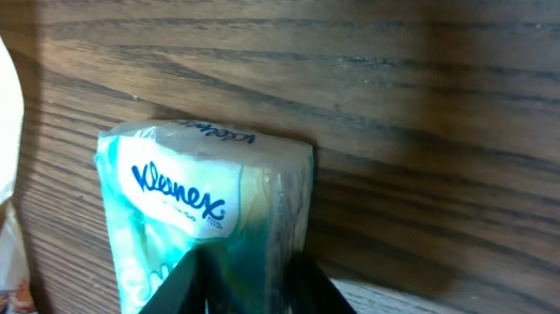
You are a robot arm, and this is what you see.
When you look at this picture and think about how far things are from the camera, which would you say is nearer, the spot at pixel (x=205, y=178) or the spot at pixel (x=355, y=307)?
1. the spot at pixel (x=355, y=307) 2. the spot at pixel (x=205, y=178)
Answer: 2.
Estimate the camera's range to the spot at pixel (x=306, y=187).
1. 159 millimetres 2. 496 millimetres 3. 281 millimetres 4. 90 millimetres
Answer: 4.
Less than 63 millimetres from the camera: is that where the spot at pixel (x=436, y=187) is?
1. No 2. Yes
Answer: 1.
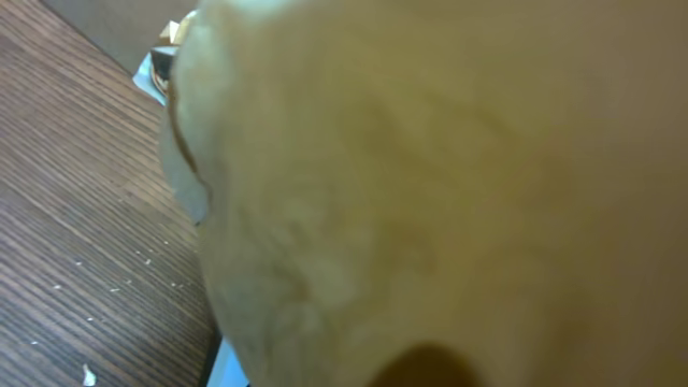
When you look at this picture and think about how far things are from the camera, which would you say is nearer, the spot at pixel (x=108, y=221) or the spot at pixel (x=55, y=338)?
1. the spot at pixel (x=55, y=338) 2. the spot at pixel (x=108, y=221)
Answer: 1.
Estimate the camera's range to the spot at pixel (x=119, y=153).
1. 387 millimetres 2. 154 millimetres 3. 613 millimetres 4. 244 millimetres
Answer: 4.
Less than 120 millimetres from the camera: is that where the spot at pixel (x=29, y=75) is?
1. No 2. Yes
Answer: 1.
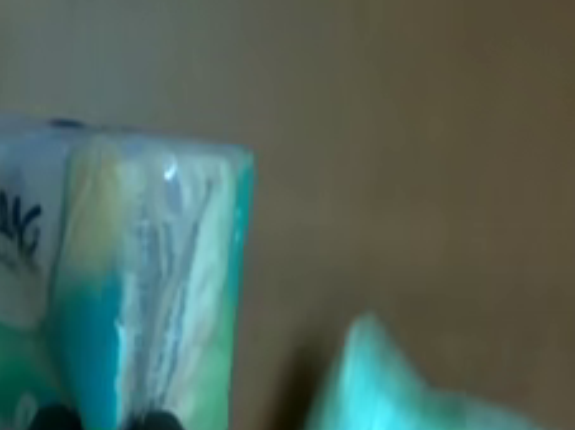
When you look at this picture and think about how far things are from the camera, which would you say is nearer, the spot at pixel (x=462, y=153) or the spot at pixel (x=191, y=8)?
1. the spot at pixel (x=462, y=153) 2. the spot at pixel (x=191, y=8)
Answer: 2.
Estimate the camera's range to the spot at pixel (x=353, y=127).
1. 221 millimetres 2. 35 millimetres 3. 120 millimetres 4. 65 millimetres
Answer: 1.
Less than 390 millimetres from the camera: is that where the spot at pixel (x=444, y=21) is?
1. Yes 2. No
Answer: 1.
